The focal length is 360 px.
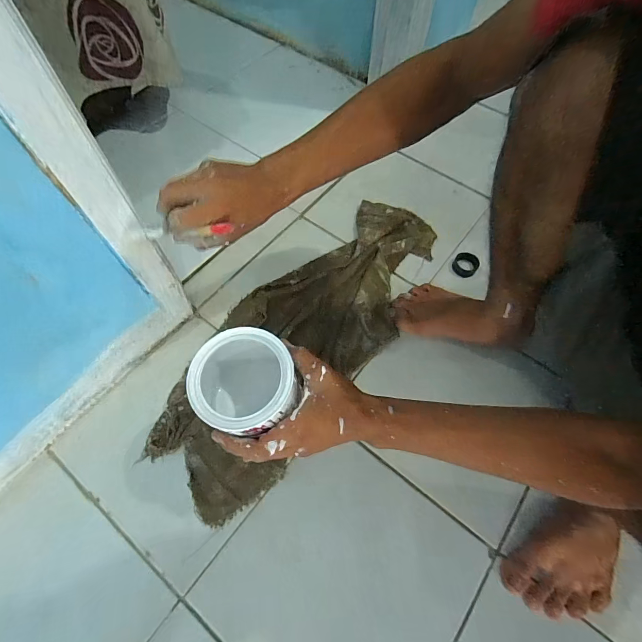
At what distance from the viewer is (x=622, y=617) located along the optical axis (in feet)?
1.552

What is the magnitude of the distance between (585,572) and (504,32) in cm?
64.6

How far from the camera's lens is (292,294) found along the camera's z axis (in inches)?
26.53

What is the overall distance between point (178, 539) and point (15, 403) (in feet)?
0.937

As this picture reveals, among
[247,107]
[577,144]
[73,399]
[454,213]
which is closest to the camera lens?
[577,144]

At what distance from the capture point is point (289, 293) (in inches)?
26.58

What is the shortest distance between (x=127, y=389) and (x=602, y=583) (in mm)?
739

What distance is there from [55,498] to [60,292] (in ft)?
1.038

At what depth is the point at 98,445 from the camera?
56.0 cm

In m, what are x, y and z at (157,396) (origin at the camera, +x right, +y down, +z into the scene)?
(-0.270, 0.125, 0.604)

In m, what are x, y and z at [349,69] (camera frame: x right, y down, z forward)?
(0.076, -0.679, 0.986)

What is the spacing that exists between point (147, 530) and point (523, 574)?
1.691 ft

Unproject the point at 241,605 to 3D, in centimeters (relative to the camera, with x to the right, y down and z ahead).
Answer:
(-10.3, 36.9, 47.3)

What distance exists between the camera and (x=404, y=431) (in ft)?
1.257

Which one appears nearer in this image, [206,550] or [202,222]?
[202,222]

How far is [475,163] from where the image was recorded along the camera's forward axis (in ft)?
2.748

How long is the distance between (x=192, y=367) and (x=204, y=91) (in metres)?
0.869

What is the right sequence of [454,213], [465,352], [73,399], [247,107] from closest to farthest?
[73,399]
[465,352]
[454,213]
[247,107]

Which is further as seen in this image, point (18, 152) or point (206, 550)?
point (206, 550)

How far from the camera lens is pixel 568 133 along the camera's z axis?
0.281 metres

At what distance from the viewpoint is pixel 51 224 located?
37.6cm

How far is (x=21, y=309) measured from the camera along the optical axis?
0.416m

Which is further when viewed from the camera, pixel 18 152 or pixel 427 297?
pixel 427 297
